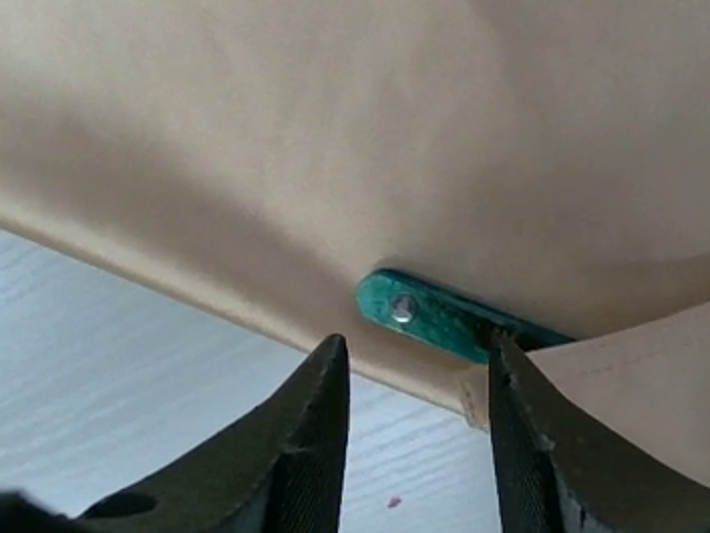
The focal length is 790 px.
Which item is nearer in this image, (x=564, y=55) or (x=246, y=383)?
(x=564, y=55)

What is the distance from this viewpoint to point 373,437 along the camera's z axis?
0.638 ft

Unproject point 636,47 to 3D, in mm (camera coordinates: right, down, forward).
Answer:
(61, -47, 163)

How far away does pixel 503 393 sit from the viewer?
121mm

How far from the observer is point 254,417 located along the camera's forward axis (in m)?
0.106

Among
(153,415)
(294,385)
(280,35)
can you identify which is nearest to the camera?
(294,385)

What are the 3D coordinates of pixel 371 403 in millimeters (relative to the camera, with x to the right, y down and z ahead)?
(4, 33, 193)

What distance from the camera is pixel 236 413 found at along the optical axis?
20.4cm

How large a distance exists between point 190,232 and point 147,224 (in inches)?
0.45

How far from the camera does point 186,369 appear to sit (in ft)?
0.676

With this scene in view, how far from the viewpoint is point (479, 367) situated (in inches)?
7.15

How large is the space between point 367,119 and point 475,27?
0.032 meters

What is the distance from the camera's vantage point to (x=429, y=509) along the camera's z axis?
0.194m

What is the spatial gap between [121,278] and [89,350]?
0.074 ft

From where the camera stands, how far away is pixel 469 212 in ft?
0.585

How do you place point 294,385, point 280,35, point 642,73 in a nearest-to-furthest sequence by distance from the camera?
point 294,385
point 642,73
point 280,35

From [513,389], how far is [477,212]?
70 millimetres

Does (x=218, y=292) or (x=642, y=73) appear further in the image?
(x=218, y=292)

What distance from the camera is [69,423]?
21.9cm

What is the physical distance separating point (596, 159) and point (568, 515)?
0.114 metres

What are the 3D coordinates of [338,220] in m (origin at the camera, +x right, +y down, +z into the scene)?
(-0.004, -0.011, 0.187)

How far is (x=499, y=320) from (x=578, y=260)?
0.022m

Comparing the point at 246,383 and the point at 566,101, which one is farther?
the point at 246,383
